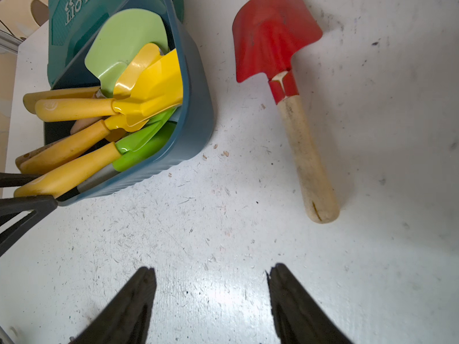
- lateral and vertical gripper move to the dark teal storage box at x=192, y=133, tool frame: left: 1.4 centimetres / up: 3.9 centimetres
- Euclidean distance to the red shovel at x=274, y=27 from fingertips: 17.6 centimetres
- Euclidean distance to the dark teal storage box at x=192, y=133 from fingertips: 10.7 centimetres
